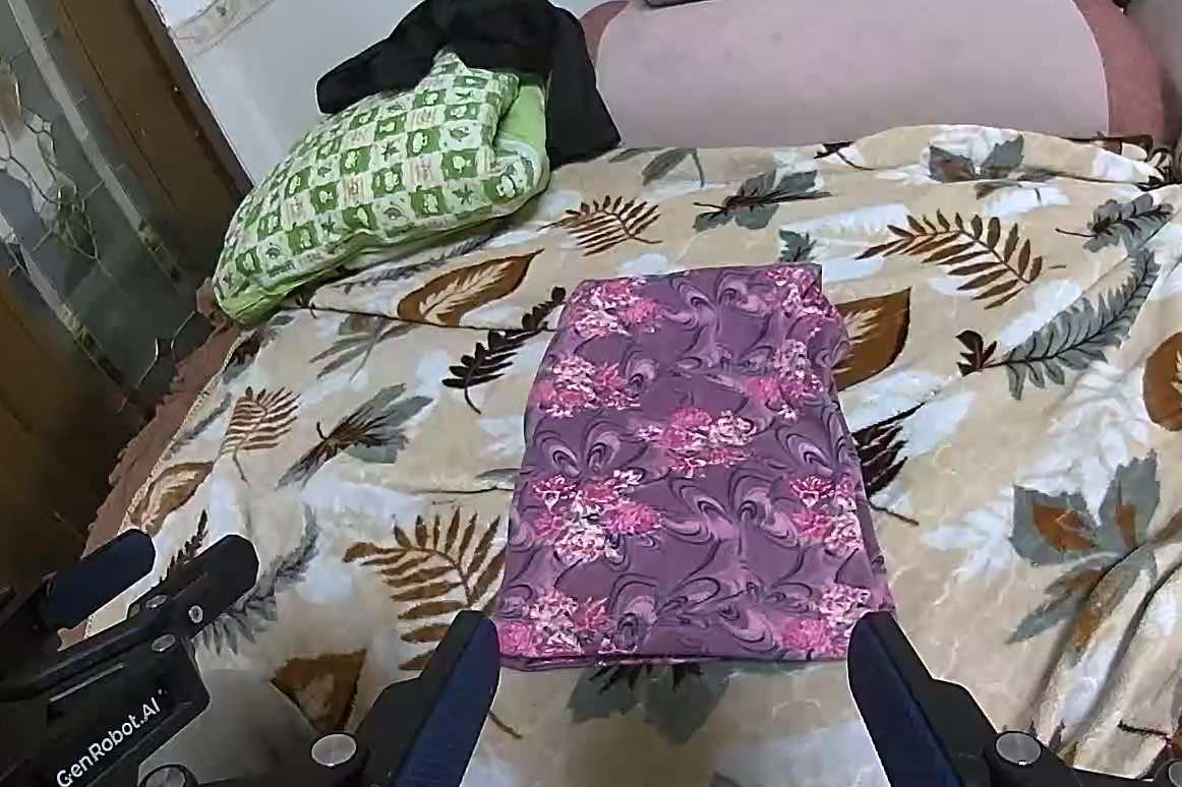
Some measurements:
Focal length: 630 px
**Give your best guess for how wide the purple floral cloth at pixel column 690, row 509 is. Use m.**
0.210

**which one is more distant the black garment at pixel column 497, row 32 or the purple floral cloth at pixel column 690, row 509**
black garment

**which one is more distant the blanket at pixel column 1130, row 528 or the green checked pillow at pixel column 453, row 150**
green checked pillow

